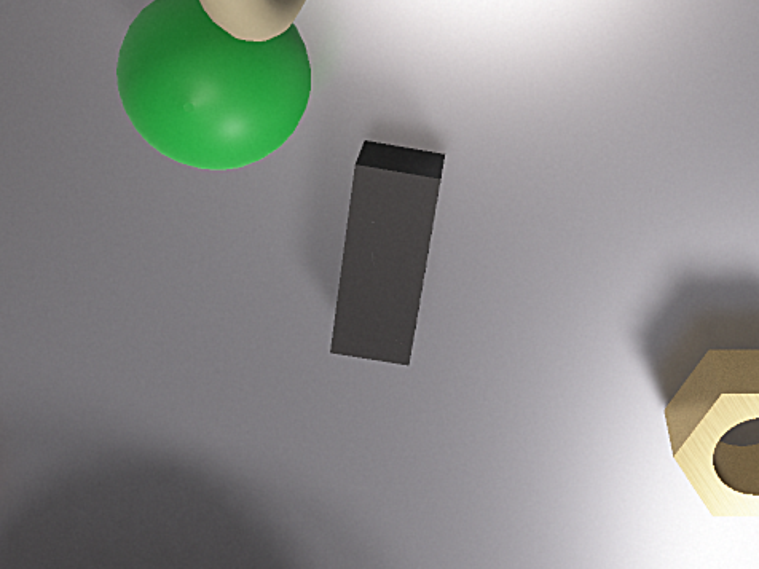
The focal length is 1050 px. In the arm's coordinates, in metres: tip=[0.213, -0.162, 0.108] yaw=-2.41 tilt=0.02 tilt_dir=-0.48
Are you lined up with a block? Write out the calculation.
Block: pixel (386, 252)
Spot straight below the gripper: (462, 78)
Error right in the picture ≈ -0.017 m
Error up in the picture ≈ -0.040 m
Picture right, in the arm's axes = (cos(yaw), sin(yaw)) = (cos(-2.41), sin(-2.41)) = (-0.744, -0.668)
Picture up, in the arm's axes = (-sin(yaw), cos(yaw)) = (0.668, -0.744)
Move = error right * picture right + error up * picture up = -0.017 * (-0.744, -0.668) + (-0.040) * (0.668, -0.744) = (-0.014, 0.041) m
Goal = tip + move = (0.213, -0.162) + (-0.014, 0.041) = (0.199, -0.121) m
Distance to move = sqrt((-0.014)^2 + 0.041^2) = 0.043 m
Lined up (within 0.02 m)? 0.043 >= 0.02, so no
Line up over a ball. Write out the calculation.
Ball: pixel (209, 85)
Spot straight below the gripper: (462, 78)
Error right in the picture ≈ -0.049 m
Error up in the picture ≈ 0.009 m
Picture right, in the arm's axes = (cos(yaw), sin(yaw)) = (cos(-2.41), sin(-2.41)) = (-0.744, -0.668)
Picture up, in the arm's axes = (-sin(yaw), cos(yaw)) = (0.668, -0.744)
Move = error right * picture right + error up * picture up = -0.049 * (-0.744, -0.668) + 0.009 * (0.668, -0.744) = (0.042, 0.026) m
Goal = tip + move = (0.213, -0.162) + (0.042, 0.026) = (0.255, -0.136) m
Distance to move = sqrt(0.042^2 + 0.026^2) = 0.049 m
Lined up already (within 0.02 m)? 0.049 >= 0.02, so no
